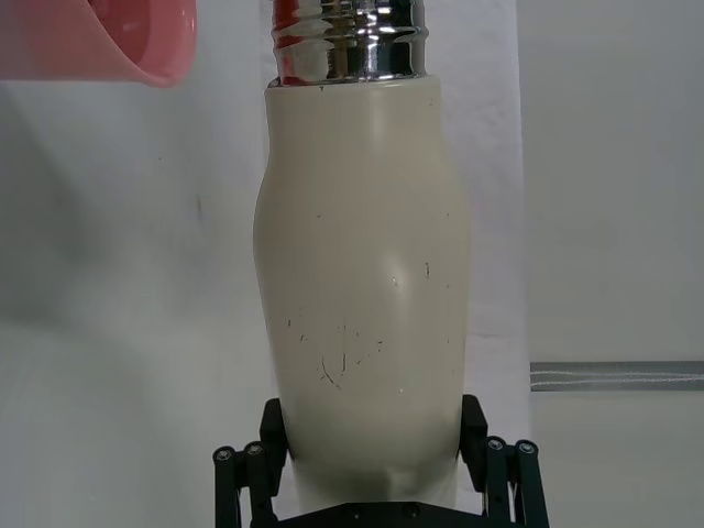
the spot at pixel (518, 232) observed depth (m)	0.53
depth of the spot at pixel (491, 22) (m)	0.53
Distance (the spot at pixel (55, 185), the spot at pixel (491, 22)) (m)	0.53
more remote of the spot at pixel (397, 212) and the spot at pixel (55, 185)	spot at pixel (55, 185)
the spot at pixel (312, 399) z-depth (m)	0.14
